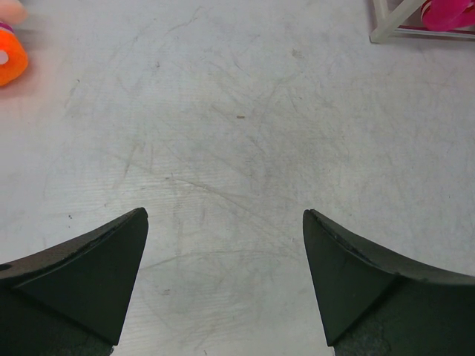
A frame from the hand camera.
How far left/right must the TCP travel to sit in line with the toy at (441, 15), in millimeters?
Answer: Just about 275 millimeters right.
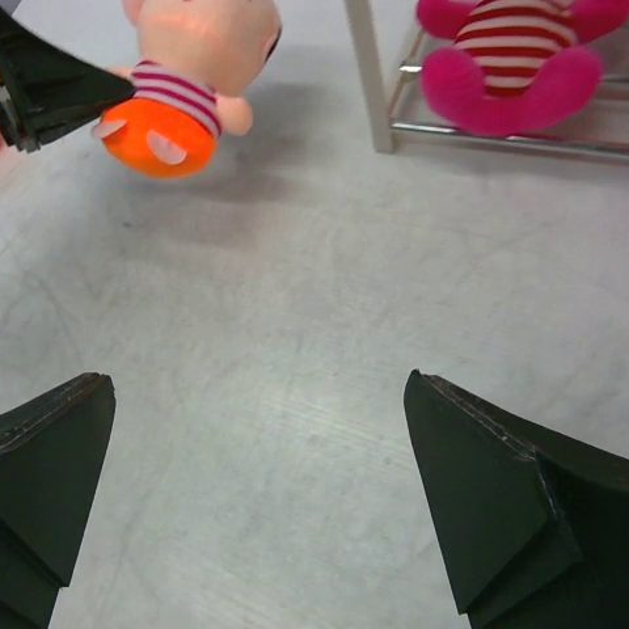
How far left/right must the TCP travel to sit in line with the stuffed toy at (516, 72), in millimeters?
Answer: Just about 172 millimeters right.
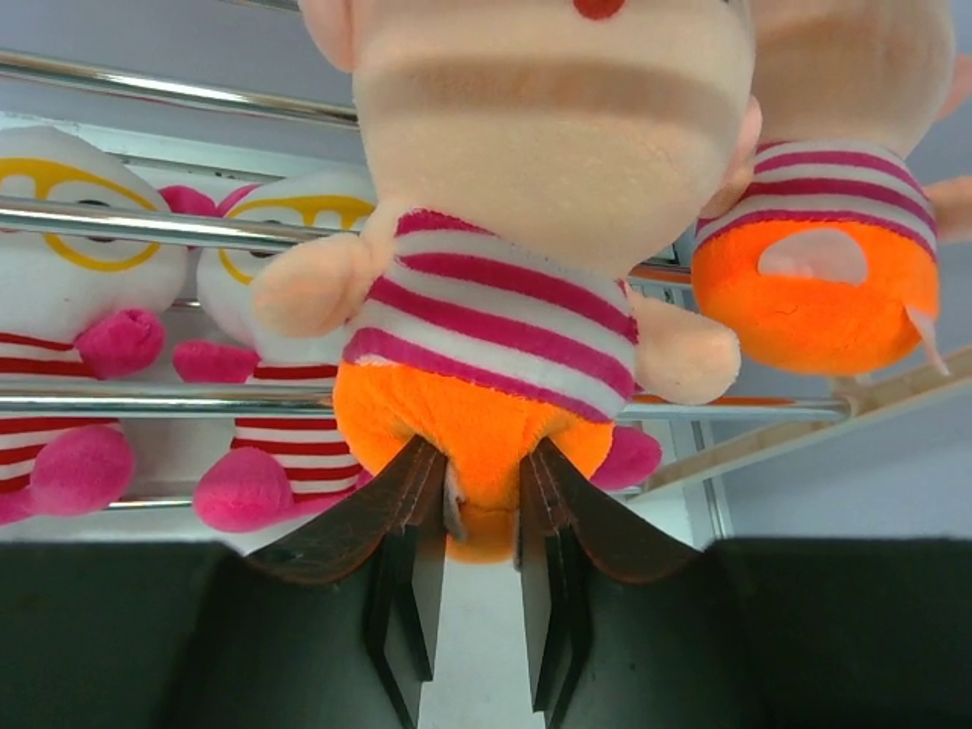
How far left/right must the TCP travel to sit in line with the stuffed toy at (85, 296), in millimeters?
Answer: Just about 174 millimeters left.
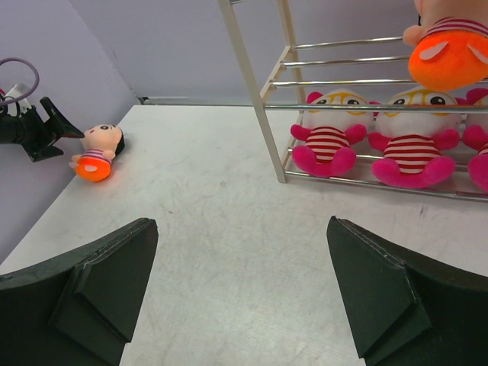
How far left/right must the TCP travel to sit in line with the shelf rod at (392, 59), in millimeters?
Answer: Just about 228 millimeters right.
